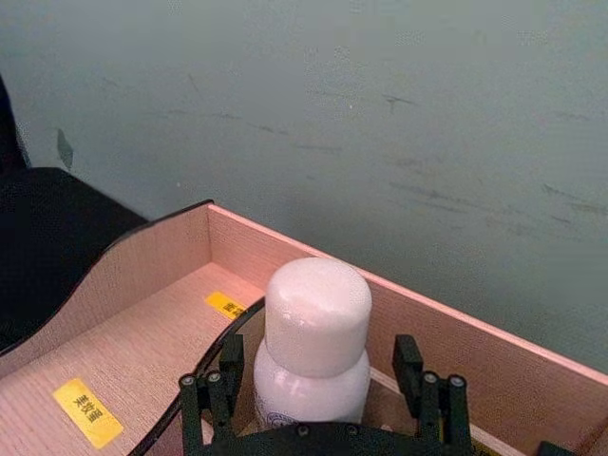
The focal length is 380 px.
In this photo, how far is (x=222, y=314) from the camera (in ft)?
0.867

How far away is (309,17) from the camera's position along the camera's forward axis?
27.4cm

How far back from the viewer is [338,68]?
0.275 metres

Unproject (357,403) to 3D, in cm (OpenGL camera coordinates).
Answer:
(2.0, -6.3, -13.3)

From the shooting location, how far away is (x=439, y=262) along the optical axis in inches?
11.15

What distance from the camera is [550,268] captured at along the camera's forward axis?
235 millimetres

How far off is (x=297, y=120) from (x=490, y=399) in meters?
0.241

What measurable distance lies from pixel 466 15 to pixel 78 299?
0.943 ft

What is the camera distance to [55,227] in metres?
0.518

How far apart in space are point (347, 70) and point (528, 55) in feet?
0.380

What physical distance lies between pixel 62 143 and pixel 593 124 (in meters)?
0.752

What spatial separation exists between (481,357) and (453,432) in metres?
0.089

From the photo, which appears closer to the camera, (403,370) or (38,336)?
(403,370)

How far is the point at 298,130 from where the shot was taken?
0.320 m

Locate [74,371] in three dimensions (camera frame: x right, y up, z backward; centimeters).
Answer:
(-13.2, -8.4, -21.6)

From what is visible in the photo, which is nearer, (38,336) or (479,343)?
(479,343)

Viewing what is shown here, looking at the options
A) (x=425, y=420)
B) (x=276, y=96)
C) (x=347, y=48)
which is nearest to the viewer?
(x=425, y=420)

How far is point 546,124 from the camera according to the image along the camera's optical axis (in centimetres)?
20.8

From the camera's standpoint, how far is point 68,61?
53.0cm

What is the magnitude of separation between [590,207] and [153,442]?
0.258 metres

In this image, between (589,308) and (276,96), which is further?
(276,96)

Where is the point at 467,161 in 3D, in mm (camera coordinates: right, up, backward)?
(108, 43, -243)

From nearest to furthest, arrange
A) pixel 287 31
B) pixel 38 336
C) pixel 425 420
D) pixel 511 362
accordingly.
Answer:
pixel 425 420
pixel 511 362
pixel 38 336
pixel 287 31
